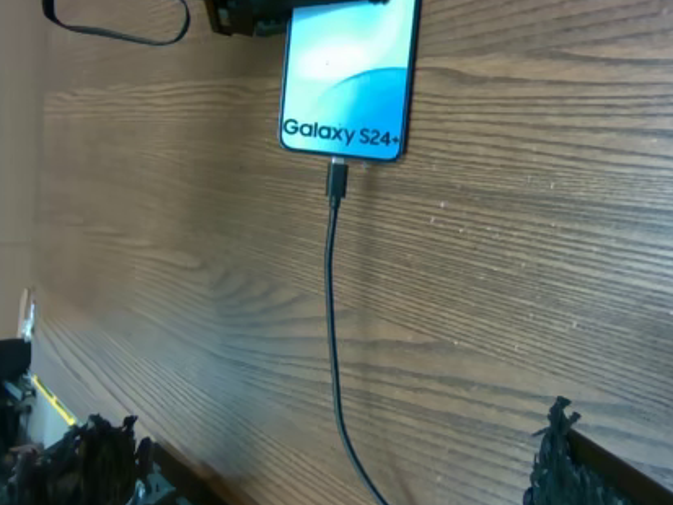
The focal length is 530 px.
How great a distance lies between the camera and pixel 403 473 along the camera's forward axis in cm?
33.1

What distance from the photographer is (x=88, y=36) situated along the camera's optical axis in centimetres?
66.5

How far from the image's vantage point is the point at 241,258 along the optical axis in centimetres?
44.5

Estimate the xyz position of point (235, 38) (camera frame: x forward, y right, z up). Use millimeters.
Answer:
(448, -86, 181)

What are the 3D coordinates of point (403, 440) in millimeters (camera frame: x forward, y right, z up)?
(331, 42, -118)

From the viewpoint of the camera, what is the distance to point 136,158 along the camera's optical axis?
57.6cm

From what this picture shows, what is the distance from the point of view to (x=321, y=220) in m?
0.38

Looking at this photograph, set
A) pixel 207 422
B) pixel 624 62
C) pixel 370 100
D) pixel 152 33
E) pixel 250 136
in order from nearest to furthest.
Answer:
pixel 624 62 < pixel 370 100 < pixel 250 136 < pixel 207 422 < pixel 152 33

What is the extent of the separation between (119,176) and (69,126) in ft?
0.57

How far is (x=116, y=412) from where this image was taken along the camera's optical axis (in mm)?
614

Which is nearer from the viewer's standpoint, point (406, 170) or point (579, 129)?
point (579, 129)

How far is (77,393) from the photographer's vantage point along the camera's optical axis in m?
0.70

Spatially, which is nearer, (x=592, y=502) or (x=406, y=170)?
(x=592, y=502)

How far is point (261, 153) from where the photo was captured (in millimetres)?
425

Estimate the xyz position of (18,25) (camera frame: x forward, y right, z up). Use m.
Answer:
(0.741, -0.447, 0.320)

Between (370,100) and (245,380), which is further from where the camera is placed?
(245,380)

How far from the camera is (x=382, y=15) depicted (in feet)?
1.04

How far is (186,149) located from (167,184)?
4.9 centimetres

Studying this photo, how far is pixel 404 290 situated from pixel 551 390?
10.3cm

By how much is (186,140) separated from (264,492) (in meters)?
0.32

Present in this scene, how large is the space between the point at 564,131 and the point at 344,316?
182 millimetres

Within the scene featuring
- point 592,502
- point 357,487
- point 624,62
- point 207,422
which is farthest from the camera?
point 207,422

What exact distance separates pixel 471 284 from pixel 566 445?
21.6cm
